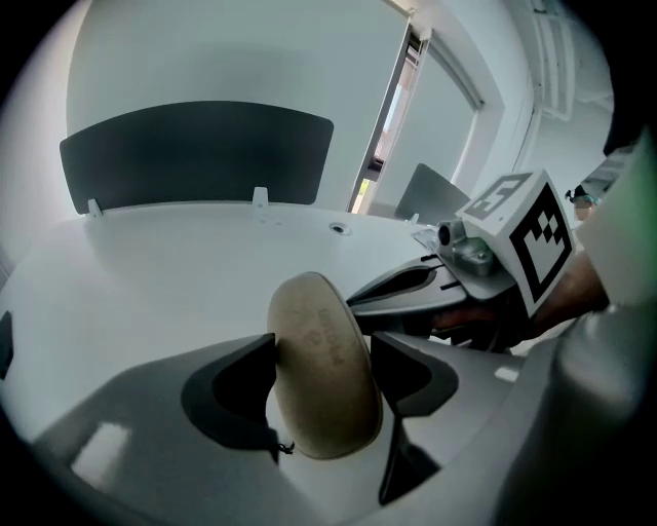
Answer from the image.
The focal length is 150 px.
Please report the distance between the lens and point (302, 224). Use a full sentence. The z-distance from the camera to point (302, 224) is 37.8 centimetres.
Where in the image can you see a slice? I don't see a slice.
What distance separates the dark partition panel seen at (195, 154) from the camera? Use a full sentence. Relative to the camera, the dark partition panel seen at (195, 154) sits at a depth of 24.5 centimetres.
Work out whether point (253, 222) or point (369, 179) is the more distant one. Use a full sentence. Ranking point (253, 222) and point (369, 179) by depth, the farther comes out as point (369, 179).
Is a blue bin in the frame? no
